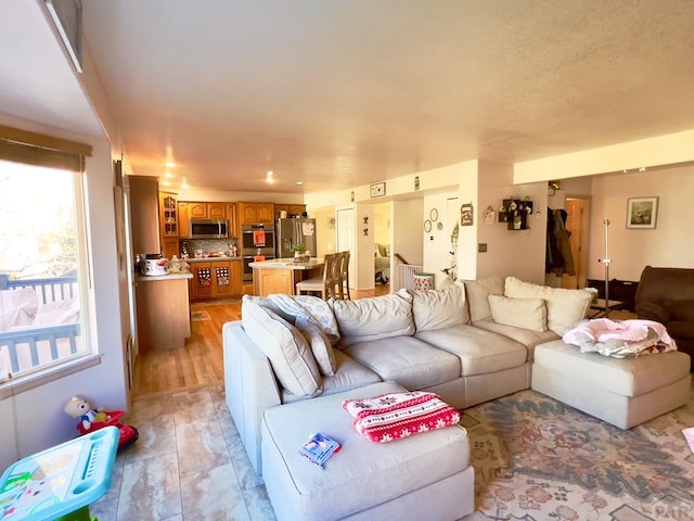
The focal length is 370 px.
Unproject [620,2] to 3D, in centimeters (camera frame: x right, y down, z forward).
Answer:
(108, -102, 144)

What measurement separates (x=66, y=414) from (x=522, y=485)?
9.15ft

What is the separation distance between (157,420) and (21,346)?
100 cm

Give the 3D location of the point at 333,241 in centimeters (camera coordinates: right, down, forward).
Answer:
(-35, -49, 949)

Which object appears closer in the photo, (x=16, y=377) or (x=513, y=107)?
(x=16, y=377)

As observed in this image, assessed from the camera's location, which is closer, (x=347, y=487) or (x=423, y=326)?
(x=347, y=487)

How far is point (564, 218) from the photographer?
18.6 feet

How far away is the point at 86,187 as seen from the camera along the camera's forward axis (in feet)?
8.21

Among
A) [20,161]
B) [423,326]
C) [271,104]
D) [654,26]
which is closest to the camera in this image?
[654,26]

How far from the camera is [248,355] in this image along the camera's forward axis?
7.17 feet

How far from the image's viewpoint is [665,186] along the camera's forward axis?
570cm

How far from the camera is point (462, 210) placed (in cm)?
489

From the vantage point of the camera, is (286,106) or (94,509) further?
(286,106)

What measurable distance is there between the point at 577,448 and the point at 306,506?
1877 millimetres

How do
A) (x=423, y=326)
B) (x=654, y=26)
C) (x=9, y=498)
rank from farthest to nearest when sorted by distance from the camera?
1. (x=423, y=326)
2. (x=654, y=26)
3. (x=9, y=498)

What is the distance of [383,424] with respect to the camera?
5.54 ft

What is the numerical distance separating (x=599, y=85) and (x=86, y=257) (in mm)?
3553

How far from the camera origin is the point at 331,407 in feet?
6.47

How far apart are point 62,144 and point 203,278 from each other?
5.22 metres

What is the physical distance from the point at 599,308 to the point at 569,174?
7.94 ft

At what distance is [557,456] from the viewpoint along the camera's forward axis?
7.39ft

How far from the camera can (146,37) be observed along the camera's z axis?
5.53ft

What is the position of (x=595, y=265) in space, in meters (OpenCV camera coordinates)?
(4.51, 0.09, 6.63)
